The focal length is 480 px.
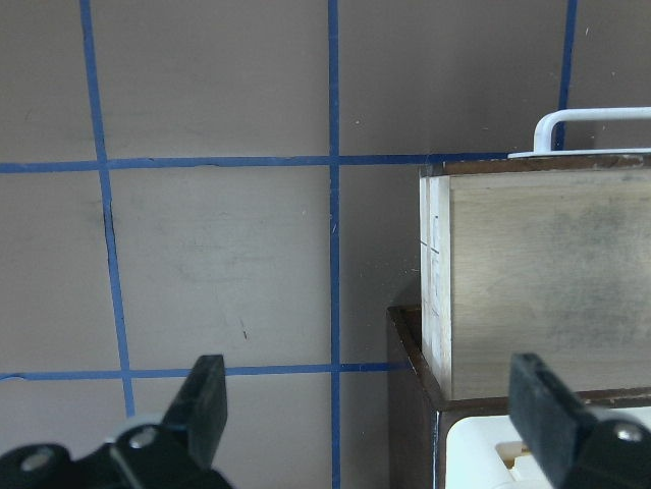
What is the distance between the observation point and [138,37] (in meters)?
0.468

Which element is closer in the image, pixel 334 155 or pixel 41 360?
pixel 334 155

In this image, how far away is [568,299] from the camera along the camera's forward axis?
15.95 inches

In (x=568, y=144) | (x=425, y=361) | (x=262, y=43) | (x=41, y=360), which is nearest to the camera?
(x=425, y=361)

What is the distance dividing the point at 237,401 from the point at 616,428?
1.664 ft

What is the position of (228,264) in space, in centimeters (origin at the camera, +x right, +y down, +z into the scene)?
(-10.5, 2.2, 52.0)

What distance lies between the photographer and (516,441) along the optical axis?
0.982ft

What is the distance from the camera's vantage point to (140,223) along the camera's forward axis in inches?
19.98

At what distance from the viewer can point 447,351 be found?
1.222 ft

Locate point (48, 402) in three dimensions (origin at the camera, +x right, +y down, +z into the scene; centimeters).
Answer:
(-31.7, 18.1, 54.8)

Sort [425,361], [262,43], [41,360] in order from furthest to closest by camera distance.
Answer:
[41,360]
[262,43]
[425,361]

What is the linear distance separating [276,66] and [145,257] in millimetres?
243

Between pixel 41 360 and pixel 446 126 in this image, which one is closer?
pixel 446 126

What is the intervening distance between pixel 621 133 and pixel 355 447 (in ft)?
1.521

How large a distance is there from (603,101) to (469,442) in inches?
15.31

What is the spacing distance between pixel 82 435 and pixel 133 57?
0.427 meters

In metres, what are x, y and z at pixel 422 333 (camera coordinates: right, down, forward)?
(0.086, 0.079, 0.423)

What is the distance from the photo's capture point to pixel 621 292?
0.406 meters

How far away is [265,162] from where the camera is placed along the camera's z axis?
49.7cm

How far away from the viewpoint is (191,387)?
123mm

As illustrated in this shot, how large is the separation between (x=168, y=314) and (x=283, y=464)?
22.8 centimetres

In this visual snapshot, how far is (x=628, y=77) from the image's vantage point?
1.606ft

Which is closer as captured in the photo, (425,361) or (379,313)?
(425,361)
